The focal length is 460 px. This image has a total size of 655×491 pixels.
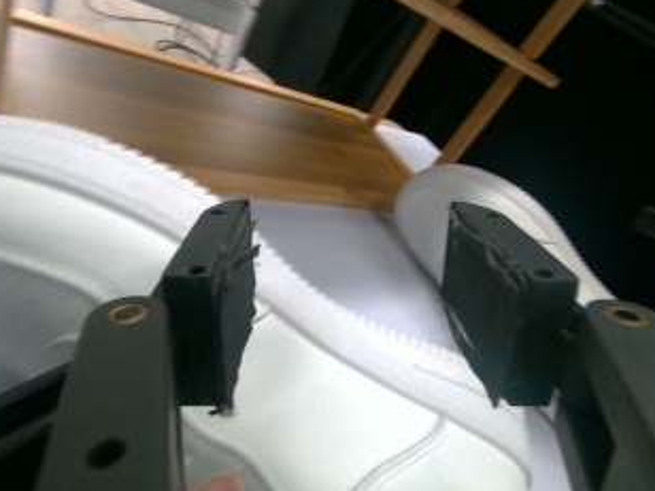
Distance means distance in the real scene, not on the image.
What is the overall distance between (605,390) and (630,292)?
1.32 meters

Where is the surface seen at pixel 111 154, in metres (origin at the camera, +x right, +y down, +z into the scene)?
(-0.074, -0.032, 0.158)

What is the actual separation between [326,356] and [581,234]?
1273 mm

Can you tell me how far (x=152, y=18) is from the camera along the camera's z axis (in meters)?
2.37

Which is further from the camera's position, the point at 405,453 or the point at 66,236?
the point at 405,453

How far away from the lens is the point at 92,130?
33.4 cm

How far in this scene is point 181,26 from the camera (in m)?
2.48

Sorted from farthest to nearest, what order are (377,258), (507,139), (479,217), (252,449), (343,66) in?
1. (343,66)
2. (507,139)
3. (377,258)
4. (252,449)
5. (479,217)

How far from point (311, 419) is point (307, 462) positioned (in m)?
0.01

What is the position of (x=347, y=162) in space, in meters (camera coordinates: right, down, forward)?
(0.023, -0.095, 0.530)

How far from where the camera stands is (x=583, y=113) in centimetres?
123.3

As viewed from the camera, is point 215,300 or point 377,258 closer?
point 215,300

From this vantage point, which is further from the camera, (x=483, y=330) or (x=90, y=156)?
(x=90, y=156)

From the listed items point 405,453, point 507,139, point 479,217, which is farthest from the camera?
point 507,139

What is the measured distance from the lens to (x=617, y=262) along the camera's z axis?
1184 mm

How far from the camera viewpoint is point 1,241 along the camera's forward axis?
13.7 centimetres

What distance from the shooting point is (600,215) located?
1.21m

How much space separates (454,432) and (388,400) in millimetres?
32

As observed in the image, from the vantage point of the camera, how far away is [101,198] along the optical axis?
14.7cm

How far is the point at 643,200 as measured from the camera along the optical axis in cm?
114.6

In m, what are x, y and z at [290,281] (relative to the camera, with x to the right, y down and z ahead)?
(-0.015, 0.014, 0.180)

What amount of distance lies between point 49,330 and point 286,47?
2.18 meters
